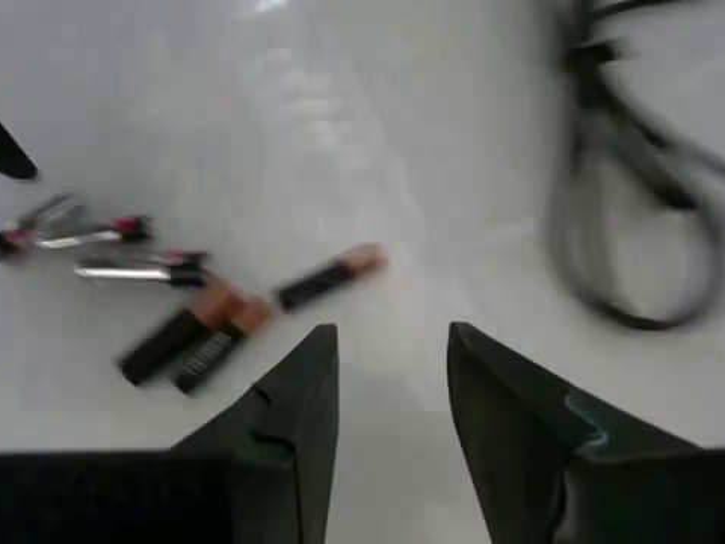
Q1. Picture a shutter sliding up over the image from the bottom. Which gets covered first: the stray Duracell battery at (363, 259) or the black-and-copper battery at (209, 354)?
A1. the black-and-copper battery

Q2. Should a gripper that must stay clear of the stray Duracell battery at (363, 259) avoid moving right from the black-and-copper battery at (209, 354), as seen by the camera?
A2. yes

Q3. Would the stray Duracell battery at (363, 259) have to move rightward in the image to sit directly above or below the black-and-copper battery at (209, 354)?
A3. no

